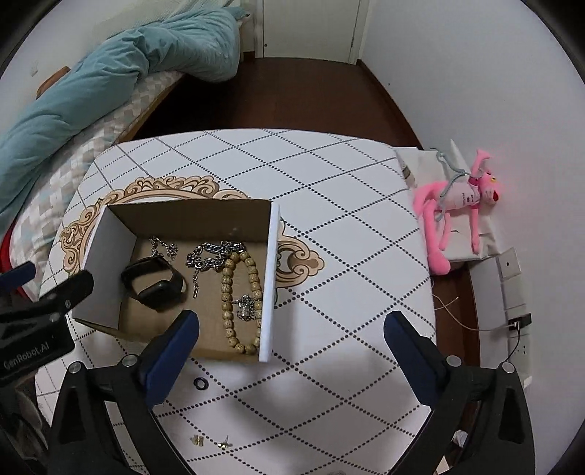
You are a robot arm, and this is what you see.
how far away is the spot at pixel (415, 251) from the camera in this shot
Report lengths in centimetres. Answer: 23.8
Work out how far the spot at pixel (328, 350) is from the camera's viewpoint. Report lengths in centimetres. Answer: 19.2
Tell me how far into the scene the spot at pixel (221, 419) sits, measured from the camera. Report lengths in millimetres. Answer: 157
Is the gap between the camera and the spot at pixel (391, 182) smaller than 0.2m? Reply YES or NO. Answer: NO
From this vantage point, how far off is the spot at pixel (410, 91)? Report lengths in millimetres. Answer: 895
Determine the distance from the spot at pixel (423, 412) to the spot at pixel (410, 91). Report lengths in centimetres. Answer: 138.5
